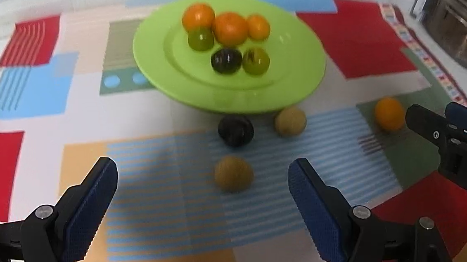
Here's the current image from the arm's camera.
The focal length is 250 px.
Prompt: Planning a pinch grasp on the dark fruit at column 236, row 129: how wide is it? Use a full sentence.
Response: From the image, the width of the dark fruit at column 236, row 129 is estimated at 2.9 centimeters.

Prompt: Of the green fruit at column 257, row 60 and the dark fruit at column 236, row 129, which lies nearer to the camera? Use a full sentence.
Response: Measured from the camera, the closer of the green fruit at column 257, row 60 and the dark fruit at column 236, row 129 is the dark fruit.

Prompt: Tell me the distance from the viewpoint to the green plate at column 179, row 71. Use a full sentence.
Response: The depth of the green plate at column 179, row 71 is 25.4 centimeters.

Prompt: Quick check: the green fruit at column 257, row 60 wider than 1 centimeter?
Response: yes

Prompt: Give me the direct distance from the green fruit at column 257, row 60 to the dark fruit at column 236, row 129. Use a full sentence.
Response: The real-world distance between the green fruit at column 257, row 60 and the dark fruit at column 236, row 129 is approximately 8.3 centimeters.

